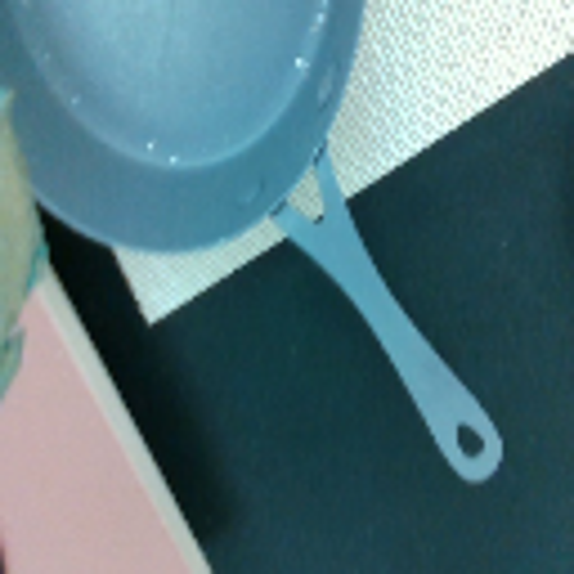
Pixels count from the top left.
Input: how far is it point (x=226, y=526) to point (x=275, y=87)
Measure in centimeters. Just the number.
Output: 15.3
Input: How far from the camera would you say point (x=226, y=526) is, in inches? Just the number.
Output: 10.0
